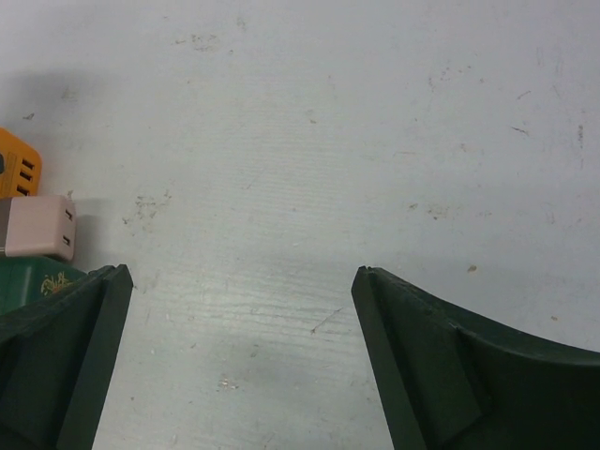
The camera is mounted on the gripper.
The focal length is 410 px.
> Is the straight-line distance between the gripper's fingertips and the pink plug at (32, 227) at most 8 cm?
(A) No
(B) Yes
A
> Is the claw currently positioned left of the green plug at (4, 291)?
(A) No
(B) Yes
A
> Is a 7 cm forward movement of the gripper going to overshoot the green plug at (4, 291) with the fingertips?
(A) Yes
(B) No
A
